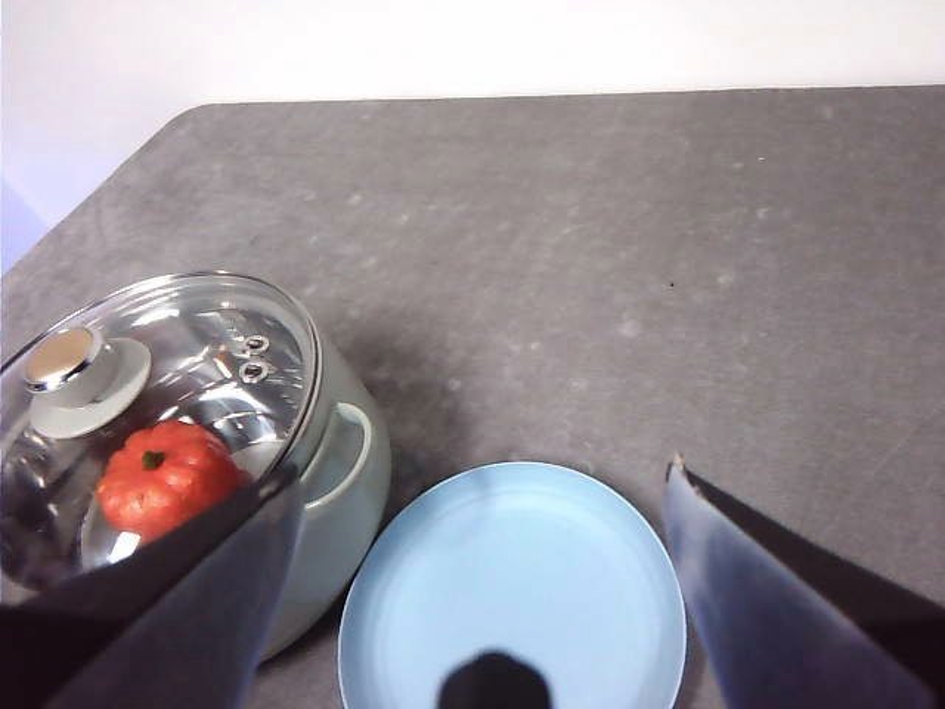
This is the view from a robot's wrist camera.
The in-plane displacement between the gripper axis and the plate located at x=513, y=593 amounts to 1.8cm to the right and 21.2cm down.
With respect to the fingers, the pumpkin is located on the left.
The gripper's remaining advance to be level with the pumpkin is 23.4cm.
In the gripper's forward direction, the gap from the tips to the plate measures 21.1cm.
